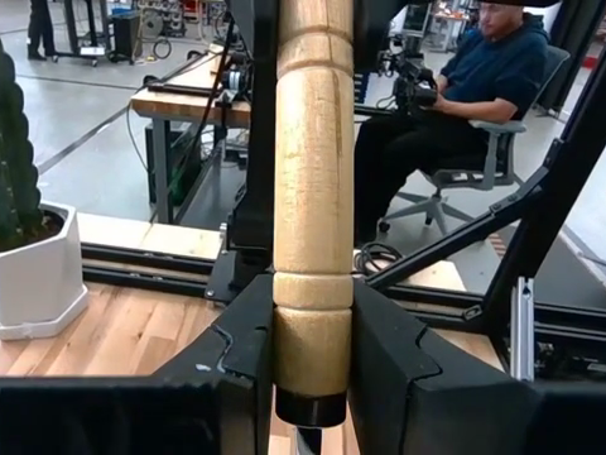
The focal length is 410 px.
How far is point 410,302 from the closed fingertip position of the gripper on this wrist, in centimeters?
58.0

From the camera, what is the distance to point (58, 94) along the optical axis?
4014 mm

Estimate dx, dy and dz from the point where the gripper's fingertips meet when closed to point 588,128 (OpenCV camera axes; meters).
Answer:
(0.308, -0.127, 0.360)

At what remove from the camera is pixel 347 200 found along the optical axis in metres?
0.094

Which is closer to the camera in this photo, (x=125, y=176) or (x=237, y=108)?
(x=237, y=108)

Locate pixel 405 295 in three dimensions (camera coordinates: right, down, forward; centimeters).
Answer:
(16.0, 10.7, 66.1)

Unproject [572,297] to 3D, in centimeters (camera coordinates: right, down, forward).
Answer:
(136.0, 35.7, 218.3)

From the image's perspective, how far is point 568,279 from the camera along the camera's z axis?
231.8cm

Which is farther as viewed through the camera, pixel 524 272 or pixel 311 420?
pixel 524 272

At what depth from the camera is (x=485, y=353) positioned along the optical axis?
0.603 metres

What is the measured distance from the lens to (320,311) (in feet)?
0.294

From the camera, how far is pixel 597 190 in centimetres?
340.6

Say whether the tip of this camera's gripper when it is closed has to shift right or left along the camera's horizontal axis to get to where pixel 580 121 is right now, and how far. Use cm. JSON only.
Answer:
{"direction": "right", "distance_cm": 29.9}

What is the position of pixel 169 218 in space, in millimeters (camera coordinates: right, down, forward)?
(-590, -42, 1763)

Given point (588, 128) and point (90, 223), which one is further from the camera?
point (90, 223)

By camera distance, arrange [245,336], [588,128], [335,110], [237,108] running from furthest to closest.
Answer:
1. [237,108]
2. [588,128]
3. [335,110]
4. [245,336]

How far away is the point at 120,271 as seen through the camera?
60.9 cm

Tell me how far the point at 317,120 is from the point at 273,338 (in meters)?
0.050

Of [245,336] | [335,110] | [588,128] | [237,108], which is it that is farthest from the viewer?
[237,108]

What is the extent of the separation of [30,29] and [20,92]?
19.016 ft

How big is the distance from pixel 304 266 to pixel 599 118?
502 millimetres

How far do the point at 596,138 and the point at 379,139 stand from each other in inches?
49.77

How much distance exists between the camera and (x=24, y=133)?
1.373ft

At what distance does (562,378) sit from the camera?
0.661 m

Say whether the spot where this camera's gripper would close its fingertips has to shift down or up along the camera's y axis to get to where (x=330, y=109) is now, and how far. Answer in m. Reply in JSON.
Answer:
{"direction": "up", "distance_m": 0.046}

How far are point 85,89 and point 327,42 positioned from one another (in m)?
5.068

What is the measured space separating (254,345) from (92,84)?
17.266ft
